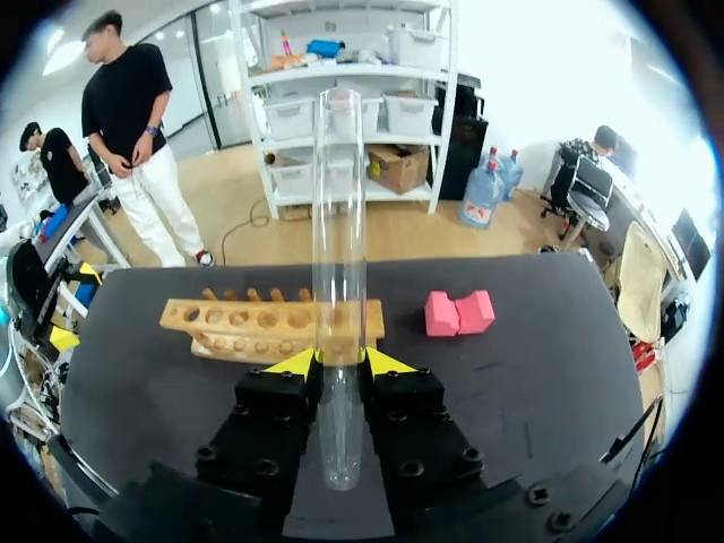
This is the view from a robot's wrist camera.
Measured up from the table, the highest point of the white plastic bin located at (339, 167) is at 9 in.
